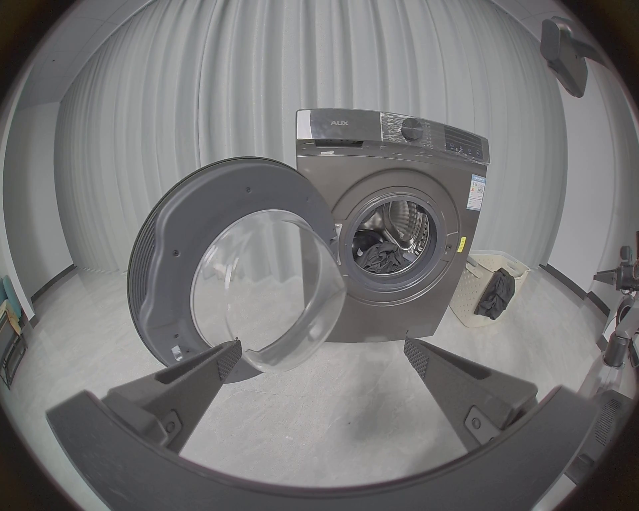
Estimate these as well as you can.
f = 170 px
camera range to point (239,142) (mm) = 789
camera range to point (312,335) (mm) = 353
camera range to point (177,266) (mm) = 174
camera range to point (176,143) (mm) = 739
